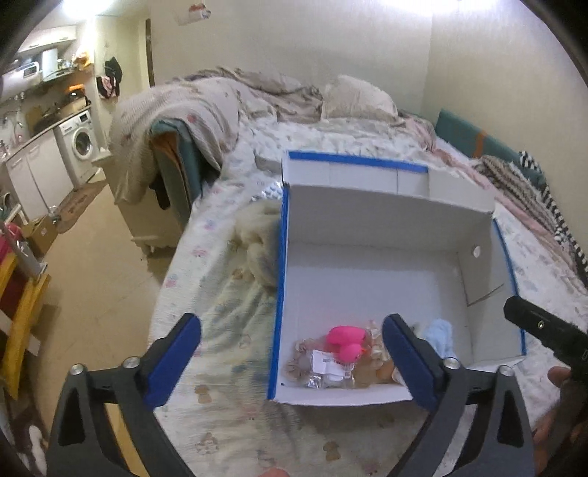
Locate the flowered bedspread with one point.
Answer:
[221,330]

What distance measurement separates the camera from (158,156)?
429mm

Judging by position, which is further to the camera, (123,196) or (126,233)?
(126,233)

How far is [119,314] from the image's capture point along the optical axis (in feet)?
2.53

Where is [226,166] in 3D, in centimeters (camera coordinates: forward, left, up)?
(52.7, 16.3, 21.0)

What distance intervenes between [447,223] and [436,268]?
0.295 ft

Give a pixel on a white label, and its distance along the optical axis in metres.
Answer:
[327,369], 0.238 metres

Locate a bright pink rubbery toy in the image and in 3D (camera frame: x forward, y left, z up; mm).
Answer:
(347, 343), at (248, -67, -111)

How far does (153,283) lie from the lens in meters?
0.90

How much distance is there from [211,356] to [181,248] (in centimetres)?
20.5

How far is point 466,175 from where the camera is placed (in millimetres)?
748

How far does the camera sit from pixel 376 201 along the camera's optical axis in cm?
26.6

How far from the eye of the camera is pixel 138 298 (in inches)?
33.06

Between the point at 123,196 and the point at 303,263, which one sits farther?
the point at 123,196

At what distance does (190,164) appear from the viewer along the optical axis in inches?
18.12

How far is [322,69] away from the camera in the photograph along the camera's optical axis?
121.2 cm

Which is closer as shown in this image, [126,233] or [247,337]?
[247,337]

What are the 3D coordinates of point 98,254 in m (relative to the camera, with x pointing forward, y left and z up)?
(0.999, 1.168, -0.025)

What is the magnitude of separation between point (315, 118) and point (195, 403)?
125.9 cm

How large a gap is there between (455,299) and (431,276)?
6.4cm
